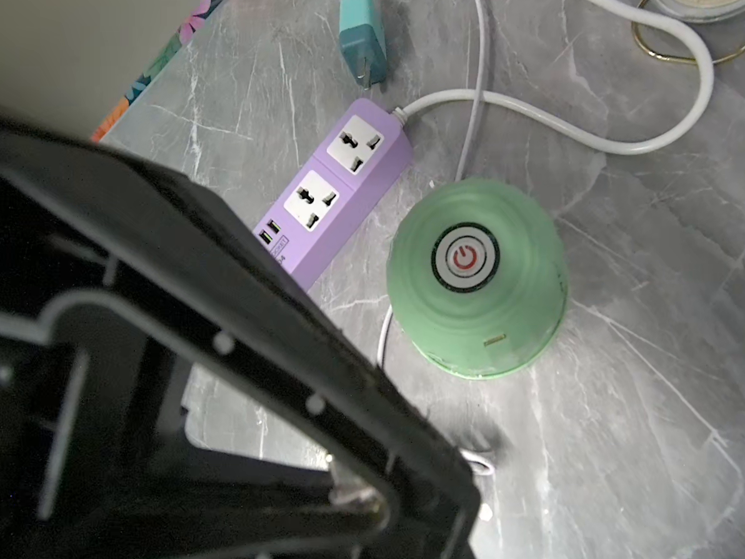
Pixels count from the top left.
Input: Could you work out the distance between the loose teal adapter at (362,37) and the mint green grinder at (477,279) in inches? Digits only.
Output: 9.1
Input: What's the mint green grinder's width in inches? Digits only.
Output: 3.1
Input: I want the one farther from the camera, the mint green grinder or the purple power strip.
Output: purple power strip
Input: How far from the camera would you say the loose teal adapter is in inches? Digits only.
Output: 12.3
